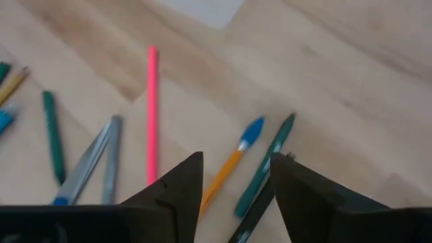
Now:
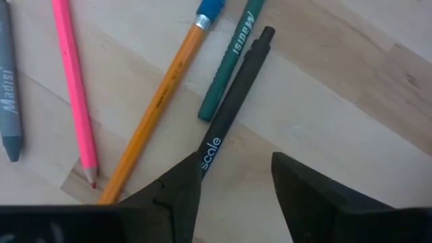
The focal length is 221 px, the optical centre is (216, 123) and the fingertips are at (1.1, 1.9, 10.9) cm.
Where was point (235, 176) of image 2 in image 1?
out of view
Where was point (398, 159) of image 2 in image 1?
out of view
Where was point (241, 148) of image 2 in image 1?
[266, 239]
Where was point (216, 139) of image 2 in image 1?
[246, 231]
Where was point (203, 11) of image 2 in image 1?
[245, 136]
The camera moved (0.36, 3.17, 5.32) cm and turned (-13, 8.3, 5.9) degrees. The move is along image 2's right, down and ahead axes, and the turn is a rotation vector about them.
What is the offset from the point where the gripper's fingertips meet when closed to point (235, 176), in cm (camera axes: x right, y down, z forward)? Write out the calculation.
Same point in image 1: out of view, so can't triangulate
Depth ≈ 12.3 cm
Right of the camera = (x − centre x) × depth ÷ focal length = (235 − 216) × 12.3 ÷ 221 = 1.1 cm
Down from the camera = (y − centre y) × depth ÷ focal length = (176 − 123) × 12.3 ÷ 221 = 2.9 cm
Offset = (right, down, depth) − fingertips = (1.1, 2.9, 12.3) − (1.1, 1.9, 10.9) = (0.0, 1.0, 1.4) cm
Would the fingertips close on that exact spot? maybe
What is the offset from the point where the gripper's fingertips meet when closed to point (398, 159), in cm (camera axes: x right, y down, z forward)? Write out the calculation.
Same point in image 1: out of view, so can't triangulate
Depth ≈ 12.3 cm
Right of the camera ≈ 10.3 cm
Down from the camera ≈ 2.1 cm
Offset = (right, down, depth) − fingertips = (10.3, 2.1, 12.3) − (1.1, 1.9, 10.9) = (9.2, 0.2, 1.4) cm
Would the fingertips close on that exact spot? no
